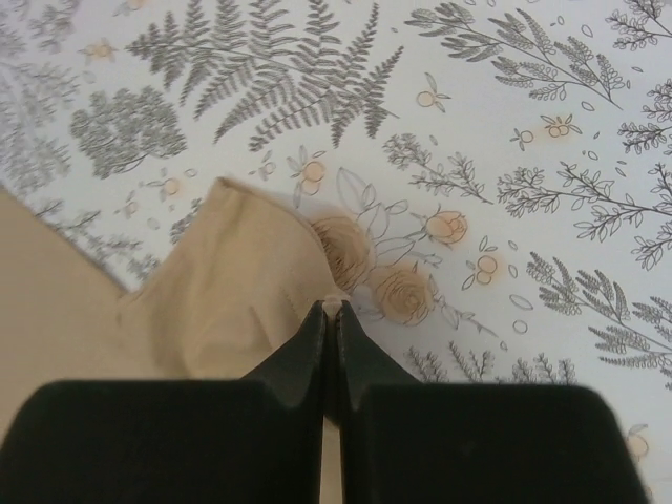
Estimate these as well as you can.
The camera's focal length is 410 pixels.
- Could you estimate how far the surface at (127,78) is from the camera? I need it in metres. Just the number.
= 0.236
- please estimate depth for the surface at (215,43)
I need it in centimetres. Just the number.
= 22.8
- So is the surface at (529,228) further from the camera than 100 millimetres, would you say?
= yes
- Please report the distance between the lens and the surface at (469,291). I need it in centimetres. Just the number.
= 19.6
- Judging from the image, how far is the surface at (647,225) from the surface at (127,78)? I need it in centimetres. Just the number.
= 28.1
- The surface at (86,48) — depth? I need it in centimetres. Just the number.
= 24.2
